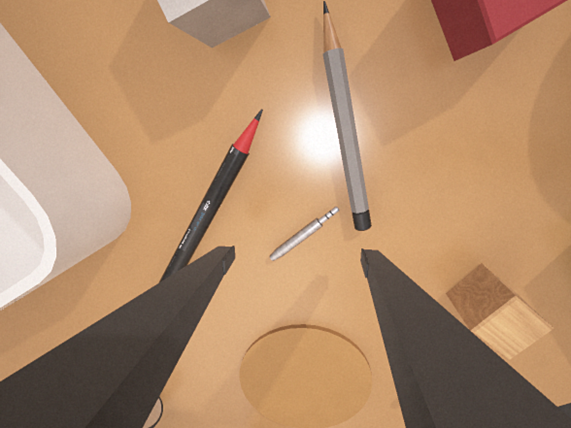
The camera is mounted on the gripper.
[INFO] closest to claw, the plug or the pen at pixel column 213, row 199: The plug
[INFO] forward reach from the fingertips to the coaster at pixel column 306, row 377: 0.026 m
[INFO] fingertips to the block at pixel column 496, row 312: 0.108 m
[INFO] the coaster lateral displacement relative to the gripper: Right by 0.003 m
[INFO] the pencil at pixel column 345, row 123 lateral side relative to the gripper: Right
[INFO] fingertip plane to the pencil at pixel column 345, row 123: 0.019 m
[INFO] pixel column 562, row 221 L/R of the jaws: Right
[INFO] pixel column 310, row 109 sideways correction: Right by 0.006 m
